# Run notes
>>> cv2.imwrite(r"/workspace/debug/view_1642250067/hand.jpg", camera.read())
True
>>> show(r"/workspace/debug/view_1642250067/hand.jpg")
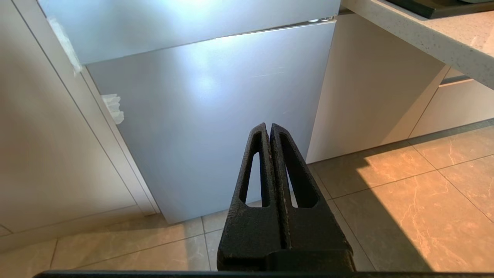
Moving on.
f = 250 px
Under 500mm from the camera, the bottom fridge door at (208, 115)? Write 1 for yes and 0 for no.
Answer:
0
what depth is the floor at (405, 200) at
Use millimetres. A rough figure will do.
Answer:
1172mm
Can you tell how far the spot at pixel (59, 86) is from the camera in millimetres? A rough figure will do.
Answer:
656mm
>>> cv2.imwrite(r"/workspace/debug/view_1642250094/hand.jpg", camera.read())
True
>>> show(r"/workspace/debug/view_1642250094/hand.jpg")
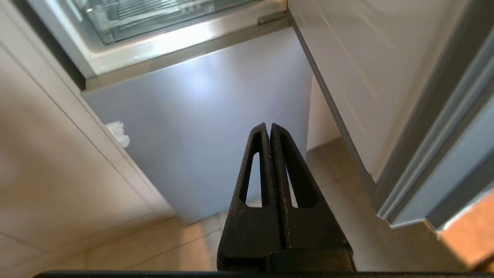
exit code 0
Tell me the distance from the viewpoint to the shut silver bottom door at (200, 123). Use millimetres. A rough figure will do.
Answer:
766mm
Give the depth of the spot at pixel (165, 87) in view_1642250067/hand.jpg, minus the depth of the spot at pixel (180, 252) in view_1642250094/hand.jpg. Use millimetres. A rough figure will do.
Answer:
-460mm
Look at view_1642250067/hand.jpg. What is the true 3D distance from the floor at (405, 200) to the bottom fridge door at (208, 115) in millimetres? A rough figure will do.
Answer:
1027mm
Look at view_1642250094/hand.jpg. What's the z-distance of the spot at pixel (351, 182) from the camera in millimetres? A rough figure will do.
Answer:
1216mm
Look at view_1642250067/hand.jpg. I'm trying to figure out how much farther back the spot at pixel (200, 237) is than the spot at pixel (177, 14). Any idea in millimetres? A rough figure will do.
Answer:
529mm
